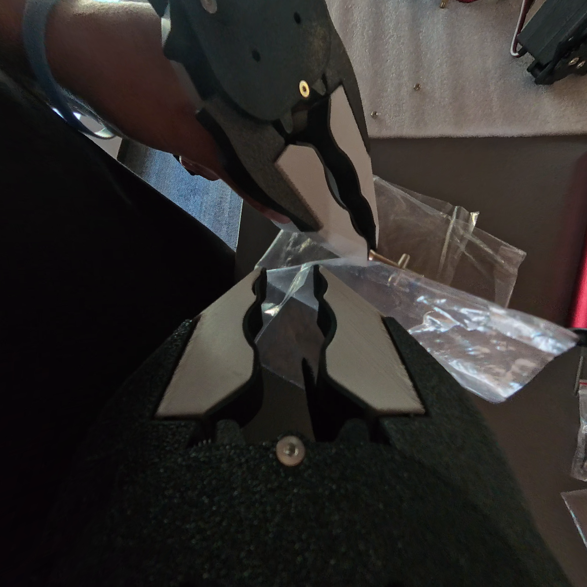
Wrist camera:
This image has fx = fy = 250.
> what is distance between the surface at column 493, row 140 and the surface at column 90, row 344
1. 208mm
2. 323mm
2. 323mm
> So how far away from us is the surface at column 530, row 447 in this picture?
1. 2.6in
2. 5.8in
2. 5.8in
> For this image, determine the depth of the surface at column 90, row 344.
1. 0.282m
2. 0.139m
2. 0.139m
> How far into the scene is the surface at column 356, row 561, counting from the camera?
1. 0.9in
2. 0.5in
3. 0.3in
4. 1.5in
4. 1.5in
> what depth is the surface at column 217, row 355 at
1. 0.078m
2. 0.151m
1. 0.078m
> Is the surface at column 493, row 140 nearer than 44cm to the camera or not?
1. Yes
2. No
1. Yes
